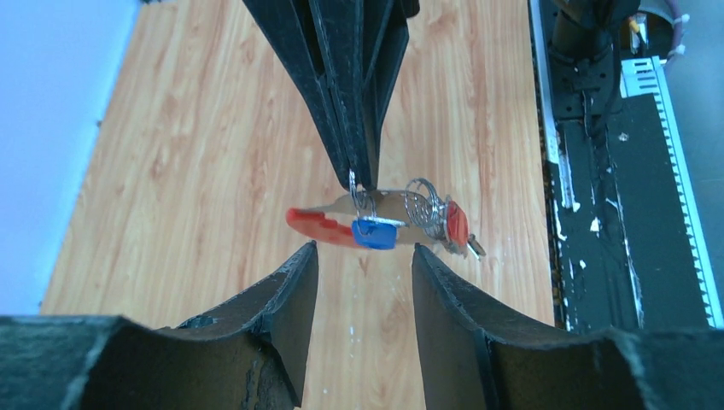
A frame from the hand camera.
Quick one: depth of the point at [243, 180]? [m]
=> 0.524 metres
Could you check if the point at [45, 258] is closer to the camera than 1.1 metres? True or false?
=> true
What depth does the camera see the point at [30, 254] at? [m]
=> 0.558 metres
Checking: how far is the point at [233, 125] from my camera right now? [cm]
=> 56.3 centimetres
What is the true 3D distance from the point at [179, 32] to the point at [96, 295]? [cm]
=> 47.4 centimetres
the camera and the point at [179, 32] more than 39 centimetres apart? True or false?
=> true
